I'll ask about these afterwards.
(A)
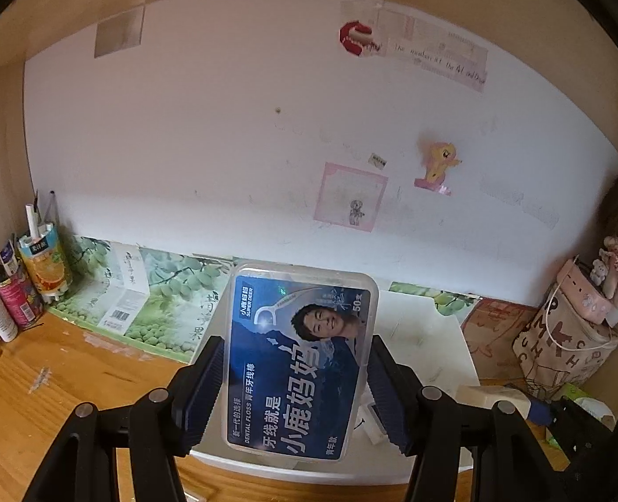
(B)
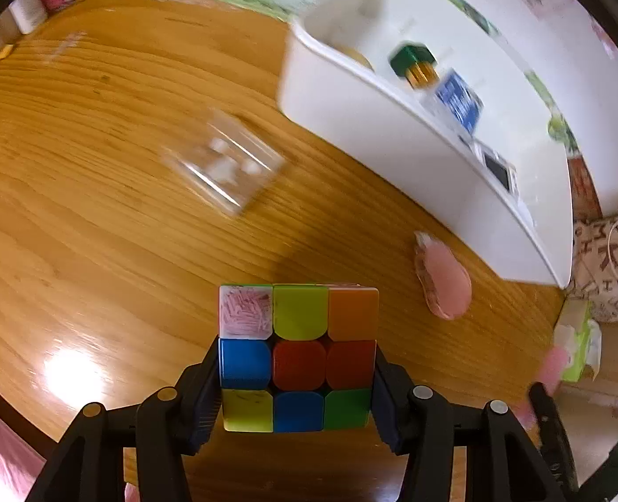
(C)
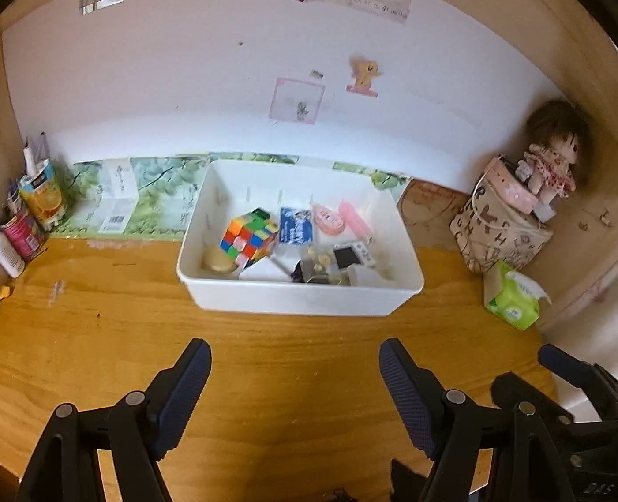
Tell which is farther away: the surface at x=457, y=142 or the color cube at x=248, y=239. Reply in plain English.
Comparing how far the surface at x=457, y=142 and the color cube at x=248, y=239 are from the camera, the farther is the surface at x=457, y=142.
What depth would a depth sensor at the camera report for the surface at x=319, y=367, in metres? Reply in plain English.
The surface at x=319, y=367 appears at a camera distance of 0.327 m.
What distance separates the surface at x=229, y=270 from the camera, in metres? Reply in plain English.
From the lens, the surface at x=229, y=270 is about 0.376 m away.
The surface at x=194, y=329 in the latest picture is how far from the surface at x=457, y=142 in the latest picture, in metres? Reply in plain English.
In the real scene, the surface at x=457, y=142 in the latest picture and the surface at x=194, y=329 in the latest picture are separated by 0.539 m, point to point.
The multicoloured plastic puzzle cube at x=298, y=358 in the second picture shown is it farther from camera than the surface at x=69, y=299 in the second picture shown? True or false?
False.
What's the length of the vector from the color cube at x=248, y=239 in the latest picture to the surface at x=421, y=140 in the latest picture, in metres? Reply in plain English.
As the crow flies, the color cube at x=248, y=239 in the latest picture to the surface at x=421, y=140 in the latest picture is 0.342 m.
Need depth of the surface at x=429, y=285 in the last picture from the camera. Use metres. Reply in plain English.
The depth of the surface at x=429, y=285 in the last picture is 0.457 m.
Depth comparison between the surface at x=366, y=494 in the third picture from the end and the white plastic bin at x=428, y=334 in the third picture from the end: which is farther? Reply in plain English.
Ranking the surface at x=366, y=494 in the third picture from the end and the white plastic bin at x=428, y=334 in the third picture from the end by depth, the farther comes out as the white plastic bin at x=428, y=334 in the third picture from the end.
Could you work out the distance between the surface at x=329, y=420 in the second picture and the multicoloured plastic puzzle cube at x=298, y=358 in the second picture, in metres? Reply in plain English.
The segment joining the surface at x=329, y=420 in the second picture and the multicoloured plastic puzzle cube at x=298, y=358 in the second picture has a length of 0.027 m.
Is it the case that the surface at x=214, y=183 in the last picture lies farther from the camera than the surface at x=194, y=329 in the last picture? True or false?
True.
